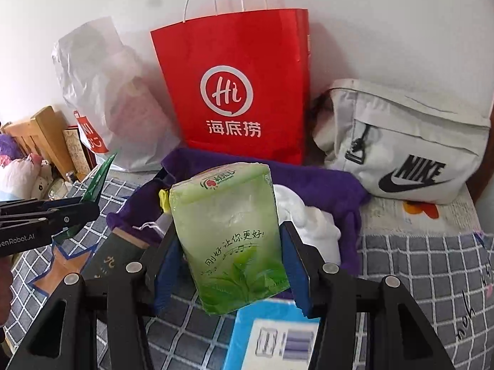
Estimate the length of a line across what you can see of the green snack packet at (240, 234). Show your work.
Real span ≈ 4.7 cm
Edges: (183, 250), (278, 225)
Span in pixels = √((278 − 183)² + (250 − 225)²) = 98 px
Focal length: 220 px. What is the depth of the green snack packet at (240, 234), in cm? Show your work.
Depth = focal length × real span ÷ span in pixels = 220 × 4.7 ÷ 98 = 10.6 cm
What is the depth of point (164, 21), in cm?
37.1
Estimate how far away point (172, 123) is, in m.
0.44
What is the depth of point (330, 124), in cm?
32.4
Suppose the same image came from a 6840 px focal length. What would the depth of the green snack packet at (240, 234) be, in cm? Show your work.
Depth = focal length × real span ÷ span in pixels = 6840 × 4.7 ÷ 98 = 328.0 cm
